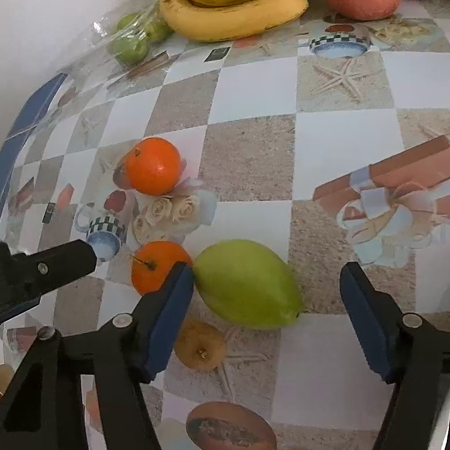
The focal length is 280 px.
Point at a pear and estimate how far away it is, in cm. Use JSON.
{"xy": [244, 280], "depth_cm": 11.0}
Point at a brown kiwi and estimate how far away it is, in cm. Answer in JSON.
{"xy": [199, 347], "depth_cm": 11.4}
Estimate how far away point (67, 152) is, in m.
0.261
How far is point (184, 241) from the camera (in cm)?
16.6
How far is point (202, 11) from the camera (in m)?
0.232
